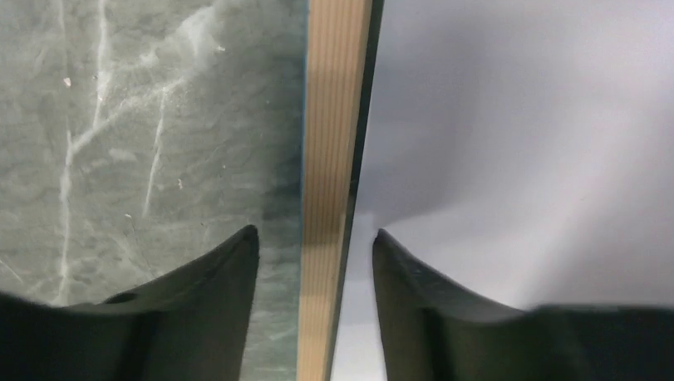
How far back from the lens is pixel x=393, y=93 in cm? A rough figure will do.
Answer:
Roughly 13 cm.
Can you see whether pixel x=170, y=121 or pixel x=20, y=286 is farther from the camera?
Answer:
Pixel x=20, y=286 lies farther out.
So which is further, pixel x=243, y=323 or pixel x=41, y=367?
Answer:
I'd go with pixel x=243, y=323.
